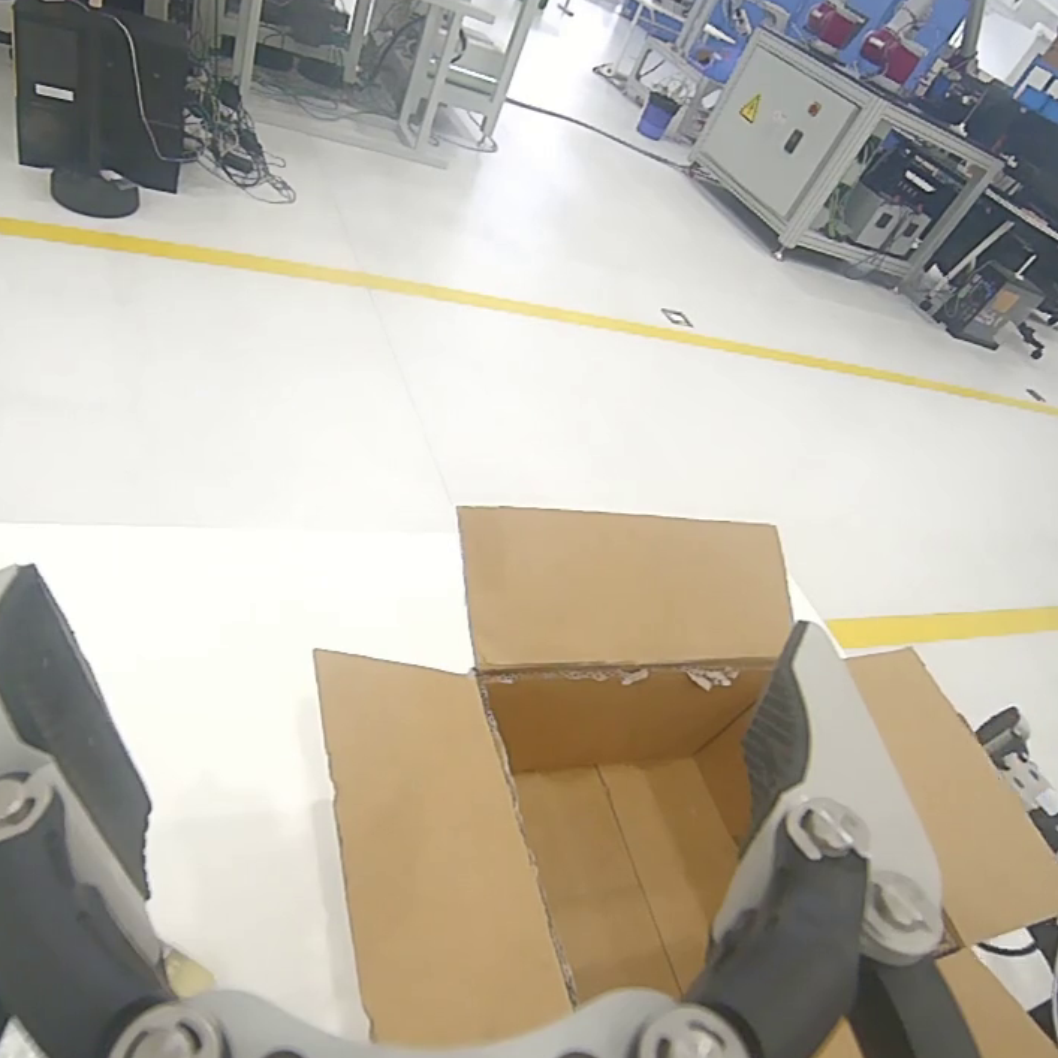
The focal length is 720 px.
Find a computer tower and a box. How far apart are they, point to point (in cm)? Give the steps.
Computer tower: pixel (139, 98), depth ≈ 209.7 cm
Box: pixel (585, 832), depth ≈ 59.7 cm
Gap in the image plane ≈ 198.7 cm
Depth gap = 209.7 - 59.7 = 150.0 cm
Total distance = sqrt(gap in the image plane^2 + depth gap^2) = sqrt(198.7^2 + 150.0^2) = 249.0 cm
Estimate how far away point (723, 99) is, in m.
4.345
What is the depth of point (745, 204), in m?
4.259
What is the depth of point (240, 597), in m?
0.657
